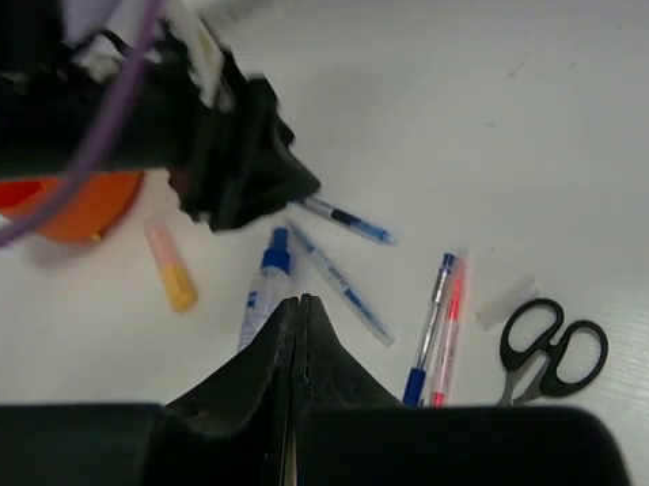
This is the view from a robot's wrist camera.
how about the point at 607,372, is it farther than 50 cm from the camera
No
What's the range from the camera to the point at 504,250? Tell me briefly.
I'd say 36 cm.
What depth would a depth sensor at the camera report for the point at 613,8? Tell me briefly.
Approximately 42 cm.
Is the point at 25,185 more remote from the camera than the point at 524,250?
Yes
Between the point at 534,281 and the point at 470,99, which is further from where the shot was taken? Tell me briefly.
The point at 470,99 is the more distant one.
